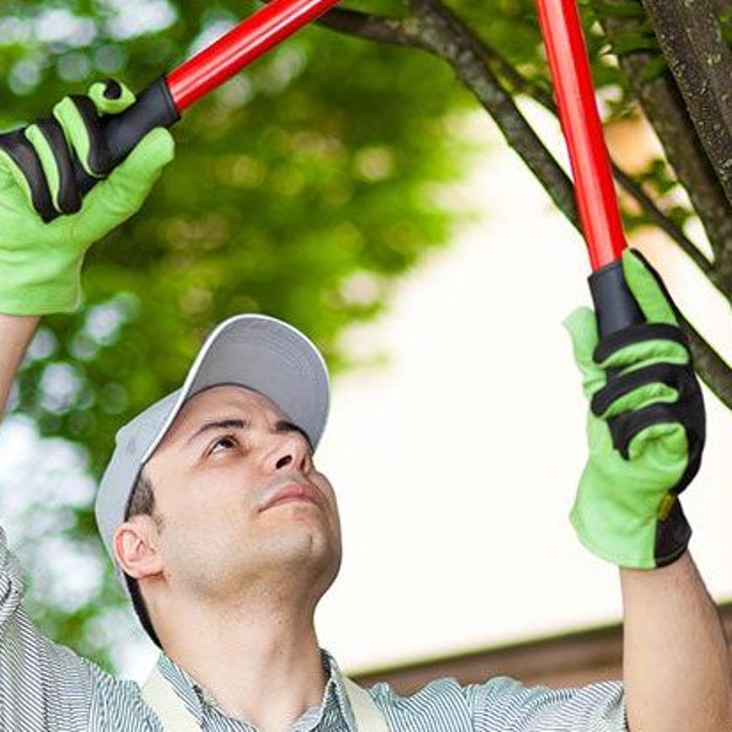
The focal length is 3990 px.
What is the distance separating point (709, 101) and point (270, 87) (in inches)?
477

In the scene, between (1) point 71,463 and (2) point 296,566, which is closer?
(2) point 296,566

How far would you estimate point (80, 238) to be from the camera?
4.41 metres

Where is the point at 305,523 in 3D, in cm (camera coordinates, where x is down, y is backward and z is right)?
(20, -507, -8)

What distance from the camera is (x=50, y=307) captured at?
4.46 meters

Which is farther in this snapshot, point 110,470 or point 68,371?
point 68,371

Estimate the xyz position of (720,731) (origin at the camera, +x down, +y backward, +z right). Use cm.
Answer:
(41, -444, 39)

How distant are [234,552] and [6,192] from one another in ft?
2.88

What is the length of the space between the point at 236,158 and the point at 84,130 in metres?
12.0

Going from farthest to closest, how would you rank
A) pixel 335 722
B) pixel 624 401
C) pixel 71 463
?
pixel 71 463, pixel 335 722, pixel 624 401

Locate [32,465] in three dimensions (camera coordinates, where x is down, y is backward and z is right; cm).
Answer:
(41, -1641, -137)

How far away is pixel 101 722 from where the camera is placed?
479cm

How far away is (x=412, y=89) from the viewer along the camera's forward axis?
16.6m

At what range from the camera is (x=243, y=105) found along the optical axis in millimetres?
16574

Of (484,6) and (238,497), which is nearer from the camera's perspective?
(238,497)

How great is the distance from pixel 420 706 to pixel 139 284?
1070 centimetres

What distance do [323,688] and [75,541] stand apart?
38.5ft

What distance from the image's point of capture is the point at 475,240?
2014 cm

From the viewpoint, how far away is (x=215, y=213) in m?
16.3

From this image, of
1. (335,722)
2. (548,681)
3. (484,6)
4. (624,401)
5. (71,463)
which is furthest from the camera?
(71,463)

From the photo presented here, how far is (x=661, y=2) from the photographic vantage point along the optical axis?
4.55 m

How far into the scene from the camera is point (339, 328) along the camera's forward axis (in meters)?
17.6

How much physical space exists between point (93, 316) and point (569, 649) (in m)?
3.02
